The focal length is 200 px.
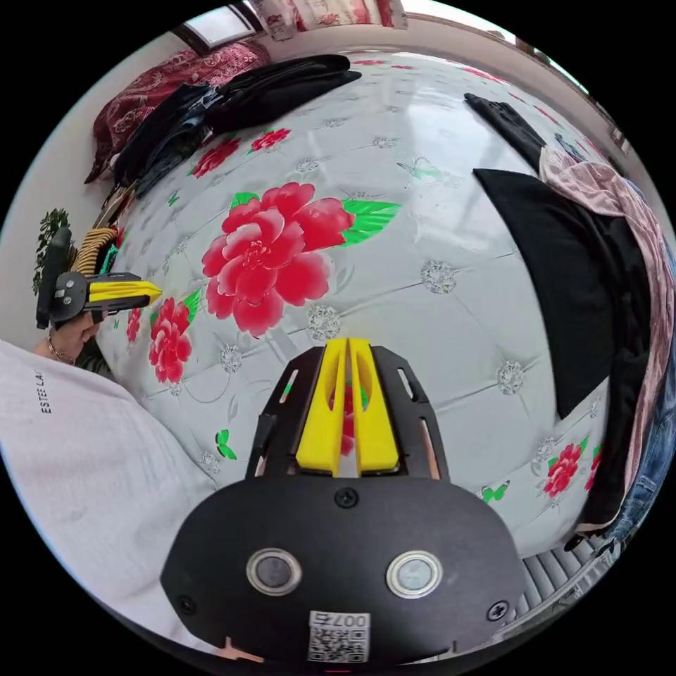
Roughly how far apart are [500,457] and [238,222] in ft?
1.54

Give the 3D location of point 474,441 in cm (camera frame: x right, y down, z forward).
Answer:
(14.2, 10.1, 16.5)

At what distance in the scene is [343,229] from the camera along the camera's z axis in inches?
8.19

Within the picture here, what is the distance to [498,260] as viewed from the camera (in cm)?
17.1

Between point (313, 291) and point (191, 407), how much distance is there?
244mm

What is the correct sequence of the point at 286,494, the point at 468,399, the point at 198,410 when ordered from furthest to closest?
the point at 198,410, the point at 468,399, the point at 286,494

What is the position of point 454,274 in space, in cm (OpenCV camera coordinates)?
(12.2, -7.5, 18.1)

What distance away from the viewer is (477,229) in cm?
17.7

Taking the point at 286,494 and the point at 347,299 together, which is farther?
the point at 347,299

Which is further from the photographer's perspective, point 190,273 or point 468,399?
point 190,273

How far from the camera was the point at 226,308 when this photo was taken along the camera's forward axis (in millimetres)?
232

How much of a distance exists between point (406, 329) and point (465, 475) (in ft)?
0.58

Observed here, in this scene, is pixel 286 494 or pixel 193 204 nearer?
pixel 286 494

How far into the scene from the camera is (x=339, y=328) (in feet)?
0.66

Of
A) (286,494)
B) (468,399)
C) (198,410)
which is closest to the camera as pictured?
(286,494)

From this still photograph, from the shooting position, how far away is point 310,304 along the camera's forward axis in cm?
20.8

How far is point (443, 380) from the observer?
0.581ft

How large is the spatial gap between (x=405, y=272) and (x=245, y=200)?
0.28m

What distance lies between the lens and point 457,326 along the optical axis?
7.01 inches

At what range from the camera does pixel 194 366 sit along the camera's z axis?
238 mm

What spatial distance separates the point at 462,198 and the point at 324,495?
1.028 ft

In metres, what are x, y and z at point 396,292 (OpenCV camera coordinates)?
(0.058, -0.054, 0.192)

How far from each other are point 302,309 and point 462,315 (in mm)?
169
